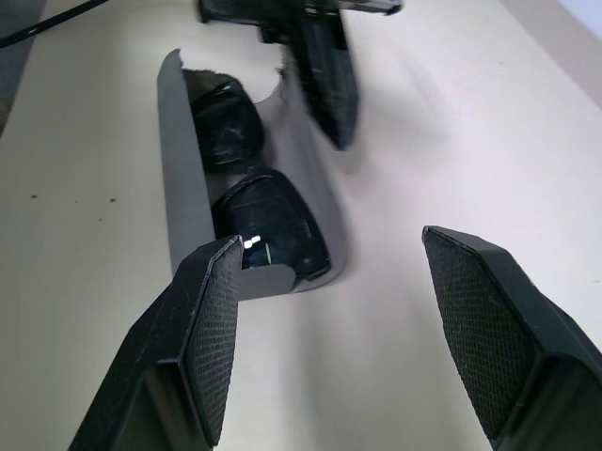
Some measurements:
How much distance separates the camera from point (216,242)? No need to be exact. Don't use digits.
Answer: Ninety millimetres
Who's farther from the camera here, point (127,341) or point (441,273)?
Answer: Point (441,273)
closest to cam between point (202,181) and point (497,250)?
Answer: Point (497,250)
Quick one: point (464,297) nearer the lens than point (283,180)?
Answer: Yes
